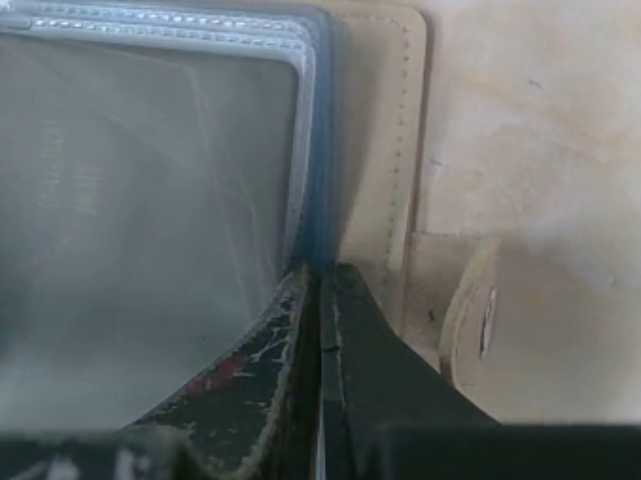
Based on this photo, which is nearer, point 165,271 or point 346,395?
point 346,395

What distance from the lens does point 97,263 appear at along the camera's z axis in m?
0.150

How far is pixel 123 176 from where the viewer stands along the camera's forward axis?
0.148 metres

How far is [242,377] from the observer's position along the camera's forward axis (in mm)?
94

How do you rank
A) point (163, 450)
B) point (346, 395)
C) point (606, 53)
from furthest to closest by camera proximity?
point (606, 53) → point (346, 395) → point (163, 450)

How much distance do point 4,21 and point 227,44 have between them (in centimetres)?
4.2

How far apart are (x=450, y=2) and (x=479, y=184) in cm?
3.4

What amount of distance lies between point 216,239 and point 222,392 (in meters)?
0.061

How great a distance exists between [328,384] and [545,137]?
6.8 cm

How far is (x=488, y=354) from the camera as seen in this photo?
0.148 metres

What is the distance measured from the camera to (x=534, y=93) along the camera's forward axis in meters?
0.143

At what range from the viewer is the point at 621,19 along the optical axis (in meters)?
0.137

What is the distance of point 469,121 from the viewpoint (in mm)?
148

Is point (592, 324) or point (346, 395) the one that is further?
point (592, 324)

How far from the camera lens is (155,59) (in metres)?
0.147

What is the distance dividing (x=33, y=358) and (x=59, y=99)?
48mm

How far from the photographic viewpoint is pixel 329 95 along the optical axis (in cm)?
14.8

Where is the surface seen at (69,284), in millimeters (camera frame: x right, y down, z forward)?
(-46, 8, 151)

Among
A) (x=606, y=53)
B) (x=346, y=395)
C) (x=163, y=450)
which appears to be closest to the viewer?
(x=163, y=450)

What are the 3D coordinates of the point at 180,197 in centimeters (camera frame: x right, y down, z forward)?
(-2.5, -0.8, 14.7)

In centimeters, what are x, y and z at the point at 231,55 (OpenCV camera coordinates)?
(-1.6, -3.3, 14.6)

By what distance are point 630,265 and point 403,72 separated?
0.175 ft

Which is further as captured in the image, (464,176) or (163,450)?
(464,176)
